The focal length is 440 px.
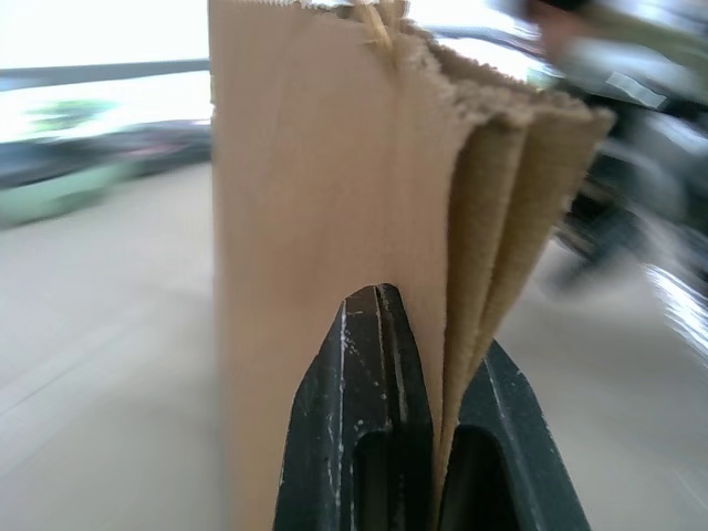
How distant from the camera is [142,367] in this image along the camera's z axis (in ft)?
0.804

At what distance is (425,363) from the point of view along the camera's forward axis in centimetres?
6.6

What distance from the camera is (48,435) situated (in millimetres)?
204

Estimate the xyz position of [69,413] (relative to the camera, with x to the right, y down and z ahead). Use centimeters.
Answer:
(-13.8, 7.3, 21.6)

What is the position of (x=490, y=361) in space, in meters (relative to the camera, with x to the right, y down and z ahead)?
(0.021, 0.014, 0.065)

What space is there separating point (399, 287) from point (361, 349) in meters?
0.019

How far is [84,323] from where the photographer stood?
277mm

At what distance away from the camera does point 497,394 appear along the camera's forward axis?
61mm

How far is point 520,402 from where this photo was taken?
0.061 metres

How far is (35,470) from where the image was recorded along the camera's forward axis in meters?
0.188

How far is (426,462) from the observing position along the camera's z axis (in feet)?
0.195

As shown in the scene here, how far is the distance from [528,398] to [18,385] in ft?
0.863

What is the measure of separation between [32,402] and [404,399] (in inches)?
9.33

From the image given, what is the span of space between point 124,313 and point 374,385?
273 mm

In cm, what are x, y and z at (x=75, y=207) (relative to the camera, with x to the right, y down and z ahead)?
(-26.8, -5.7, 43.0)

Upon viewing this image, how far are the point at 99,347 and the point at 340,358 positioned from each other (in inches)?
9.64

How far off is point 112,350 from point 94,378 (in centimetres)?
2.3

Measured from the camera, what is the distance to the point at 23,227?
38.6 centimetres
